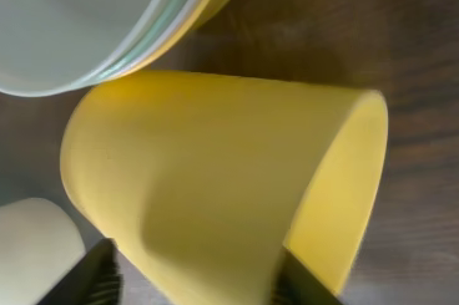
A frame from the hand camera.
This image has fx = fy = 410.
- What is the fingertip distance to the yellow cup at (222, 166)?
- 2.6 cm
